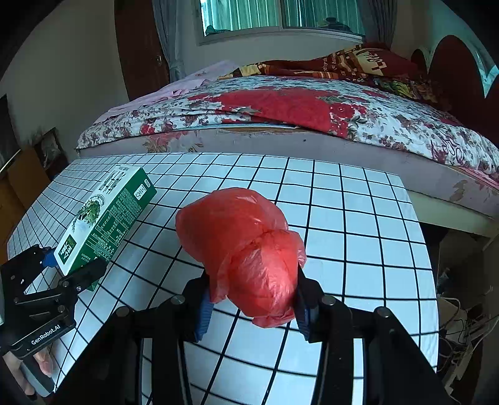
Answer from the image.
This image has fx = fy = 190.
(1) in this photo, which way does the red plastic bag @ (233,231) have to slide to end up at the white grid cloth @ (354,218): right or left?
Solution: right
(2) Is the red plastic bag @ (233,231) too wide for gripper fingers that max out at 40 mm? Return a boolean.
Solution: true
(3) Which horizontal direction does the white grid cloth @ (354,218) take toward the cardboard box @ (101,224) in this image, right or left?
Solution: left
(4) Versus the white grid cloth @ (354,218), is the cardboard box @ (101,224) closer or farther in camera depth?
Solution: closer
